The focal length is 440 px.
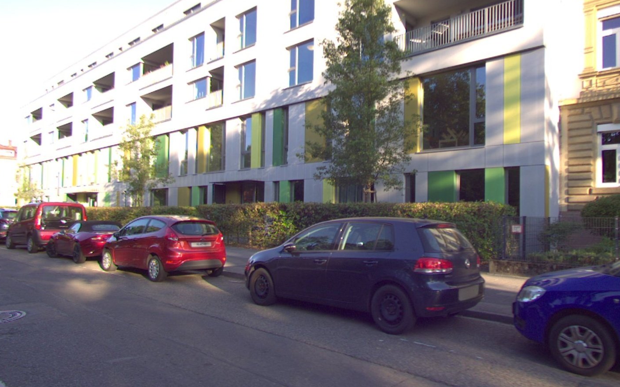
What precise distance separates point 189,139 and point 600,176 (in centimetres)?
2298

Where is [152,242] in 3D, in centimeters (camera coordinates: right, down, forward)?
(-347, 106, 987)

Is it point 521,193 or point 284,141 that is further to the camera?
point 284,141

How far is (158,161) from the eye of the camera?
1242 inches

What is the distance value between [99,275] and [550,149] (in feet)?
45.3

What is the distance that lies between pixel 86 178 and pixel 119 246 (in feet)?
112

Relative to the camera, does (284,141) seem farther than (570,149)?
Yes

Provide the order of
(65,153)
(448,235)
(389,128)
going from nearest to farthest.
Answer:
(448,235) < (389,128) < (65,153)

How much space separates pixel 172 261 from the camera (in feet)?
31.2

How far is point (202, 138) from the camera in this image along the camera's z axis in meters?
27.7

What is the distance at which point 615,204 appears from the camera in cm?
1130

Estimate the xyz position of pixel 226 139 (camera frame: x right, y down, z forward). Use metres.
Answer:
(-4.88, -3.10, 25.98)

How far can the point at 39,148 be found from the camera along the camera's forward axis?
1999 inches

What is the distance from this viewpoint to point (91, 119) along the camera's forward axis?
1601 inches

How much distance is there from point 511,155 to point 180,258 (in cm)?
1103

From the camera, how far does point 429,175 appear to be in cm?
1647

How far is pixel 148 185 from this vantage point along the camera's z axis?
27.0m

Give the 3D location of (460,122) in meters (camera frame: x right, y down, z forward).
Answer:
(6.72, -3.08, 19.17)

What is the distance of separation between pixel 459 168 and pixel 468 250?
10526 millimetres

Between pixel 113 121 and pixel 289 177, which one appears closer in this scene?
pixel 289 177

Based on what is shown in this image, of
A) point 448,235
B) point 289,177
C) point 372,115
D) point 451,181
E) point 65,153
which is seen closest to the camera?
point 448,235

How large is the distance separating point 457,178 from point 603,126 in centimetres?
495

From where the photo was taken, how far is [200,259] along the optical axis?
984 cm
